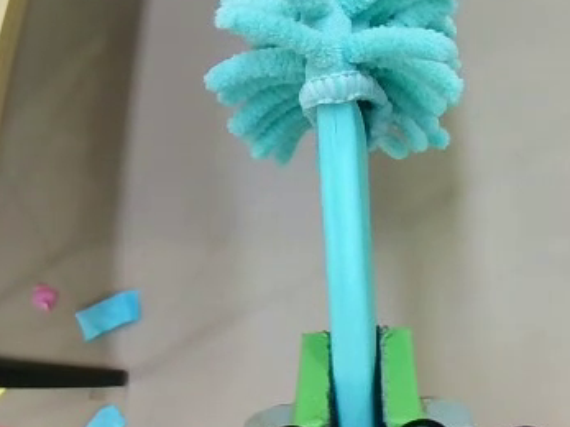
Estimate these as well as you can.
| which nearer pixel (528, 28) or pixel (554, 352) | pixel (554, 352) |
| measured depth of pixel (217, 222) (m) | 0.388 |
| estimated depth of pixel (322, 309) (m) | 0.357 |
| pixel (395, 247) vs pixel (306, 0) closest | pixel (306, 0) |
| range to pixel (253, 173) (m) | 0.390 |
